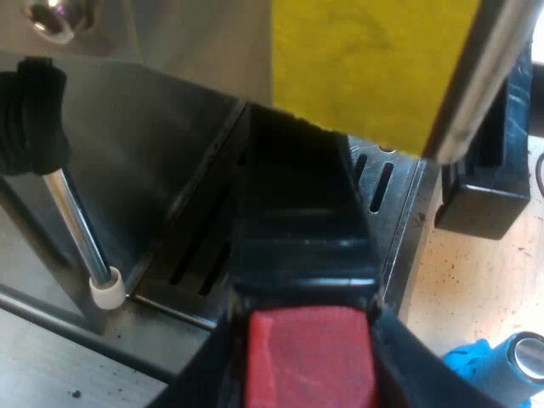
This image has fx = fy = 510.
Between the point at (16, 359) and the point at (471, 396), what's closest to the camera?
The point at (471, 396).
Which one is farther, camera-wise: the point at (45, 117) or the point at (166, 99)?
The point at (166, 99).
How far are the point at (45, 117) and the point at (291, 48) from each other? Roughly is fine.
9 cm.
distance the point at (501, 41) and the point at (471, 396)
Roughly is fine.
5 cm.
how far away is the point at (501, 41) from the camera in this shot
Roughly is fine.
6 cm.
